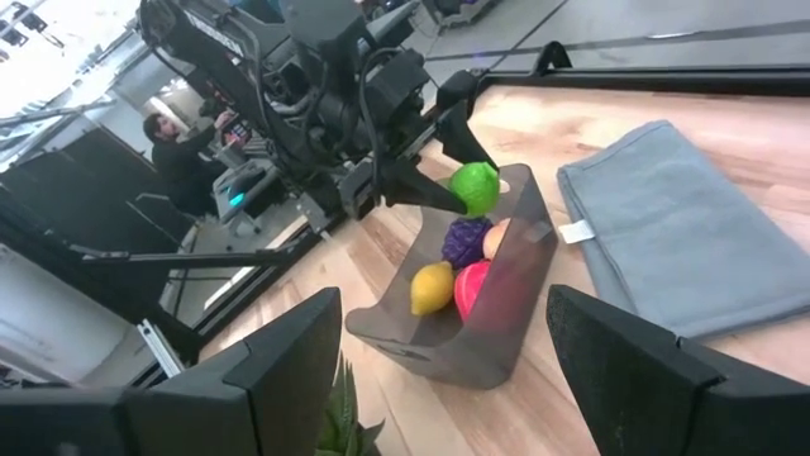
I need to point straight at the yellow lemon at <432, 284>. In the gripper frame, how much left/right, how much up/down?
It's 0.014 meters right and 0.139 meters down.
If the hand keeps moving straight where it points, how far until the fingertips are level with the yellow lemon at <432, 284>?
About 0.268 meters along the axis.
